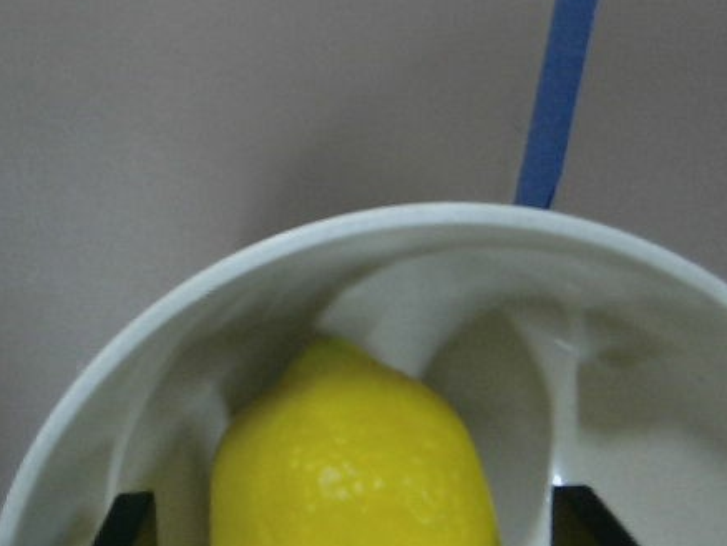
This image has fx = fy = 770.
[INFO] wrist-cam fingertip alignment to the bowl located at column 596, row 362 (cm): right 6 / up 3
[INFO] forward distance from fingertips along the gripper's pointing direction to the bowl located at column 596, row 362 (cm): 3
